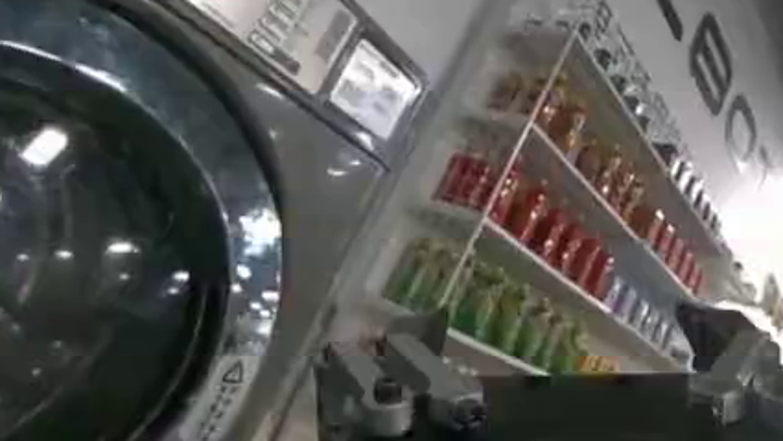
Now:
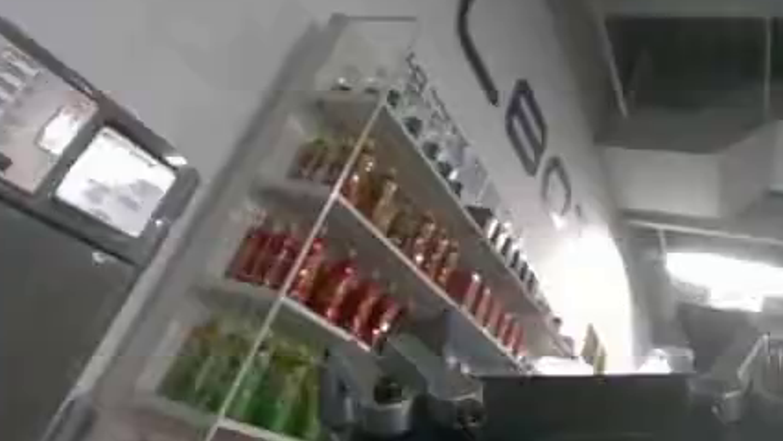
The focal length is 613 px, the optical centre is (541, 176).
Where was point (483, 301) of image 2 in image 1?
[666, 239]
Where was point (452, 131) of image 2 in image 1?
[635, 67]
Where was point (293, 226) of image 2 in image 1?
[492, 153]
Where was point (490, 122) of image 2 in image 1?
[674, 58]
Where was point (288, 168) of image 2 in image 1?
[486, 99]
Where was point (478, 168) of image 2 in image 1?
[660, 106]
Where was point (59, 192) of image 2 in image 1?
[332, 96]
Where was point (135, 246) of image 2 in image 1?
[385, 148]
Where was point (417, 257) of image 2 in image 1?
[604, 189]
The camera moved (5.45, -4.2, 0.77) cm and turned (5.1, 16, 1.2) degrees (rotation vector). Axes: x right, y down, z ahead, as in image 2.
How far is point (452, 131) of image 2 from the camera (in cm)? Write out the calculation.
Match in image 1: (635, 67)
Lens distortion: small
Without the rotation = (635, 67) rotated by (-5.1, -16, -1.2) degrees = (461, 123)
Disparity in x = 461 - 452 = 9 px, too small to triangulate
Depth by eye ≈ 318.7 cm
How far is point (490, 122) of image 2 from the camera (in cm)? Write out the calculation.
Match in image 1: (674, 58)
Lens distortion: small
Without the rotation = (674, 58) rotated by (-5.1, -16, -1.2) degrees = (498, 115)
Disparity in x = 498 - 490 = 8 px, too small to triangulate
Depth by eye ≈ 364.3 cm
